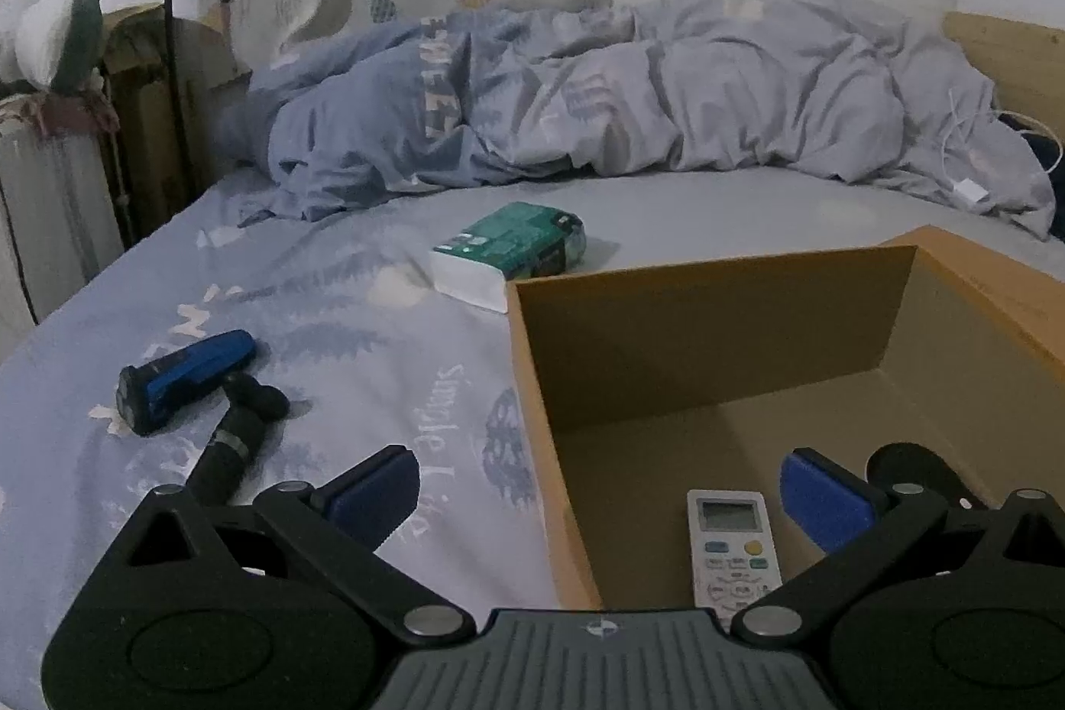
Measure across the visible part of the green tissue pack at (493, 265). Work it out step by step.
Actual span: about 15.1 cm
Opposite edges: (445, 294), (576, 216)
Apparent span = sqrt((576 - 445)^2 + (294 - 216)^2) = 152 px
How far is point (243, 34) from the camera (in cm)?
110.8
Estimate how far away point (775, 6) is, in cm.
102.5
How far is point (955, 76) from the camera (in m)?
0.98
